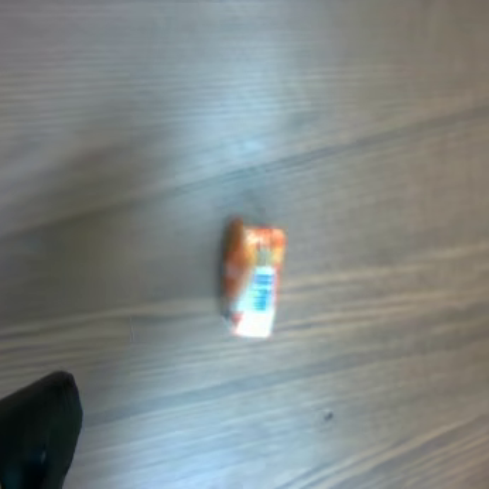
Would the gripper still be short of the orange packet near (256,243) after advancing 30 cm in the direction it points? No
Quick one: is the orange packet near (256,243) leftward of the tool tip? Yes
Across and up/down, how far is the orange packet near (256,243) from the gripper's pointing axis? Left 3.6 cm; down 6.3 cm
